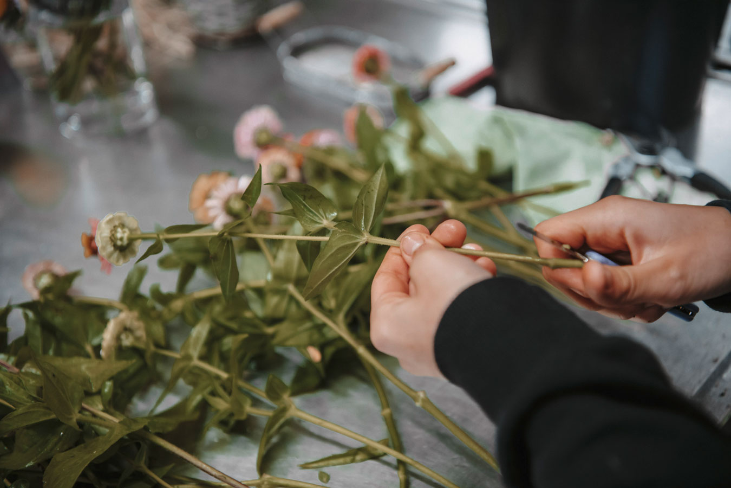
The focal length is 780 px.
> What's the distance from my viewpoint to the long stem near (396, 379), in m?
It's about 0.576 m away.
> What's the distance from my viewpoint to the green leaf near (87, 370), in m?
It's about 0.553 m away.
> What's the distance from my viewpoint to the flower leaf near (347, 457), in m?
It's about 0.552 m away.
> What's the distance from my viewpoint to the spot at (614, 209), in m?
It's about 0.505 m away.
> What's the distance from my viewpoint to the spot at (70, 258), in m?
It's about 0.812 m away.
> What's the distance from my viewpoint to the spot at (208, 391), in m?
It's about 0.586 m away.
